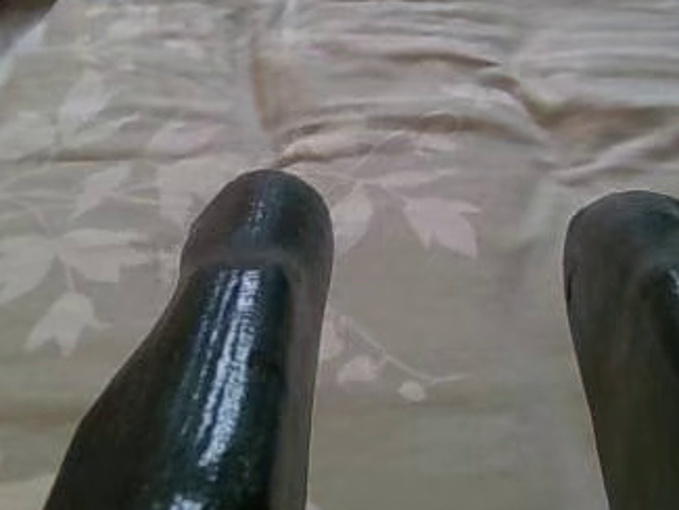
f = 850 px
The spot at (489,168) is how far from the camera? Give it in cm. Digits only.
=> 41.2
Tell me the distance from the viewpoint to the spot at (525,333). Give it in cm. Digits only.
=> 35.5
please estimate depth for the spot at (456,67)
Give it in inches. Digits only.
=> 18.0
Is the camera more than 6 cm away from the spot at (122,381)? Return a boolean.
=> True
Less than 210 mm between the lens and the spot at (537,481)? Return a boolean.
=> False
